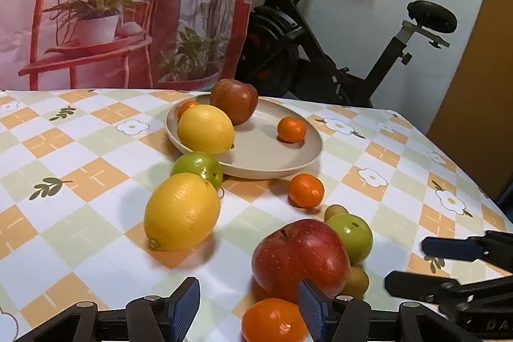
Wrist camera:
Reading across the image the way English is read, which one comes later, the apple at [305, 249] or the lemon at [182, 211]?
the apple
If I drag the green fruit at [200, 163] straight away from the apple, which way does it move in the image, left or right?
left
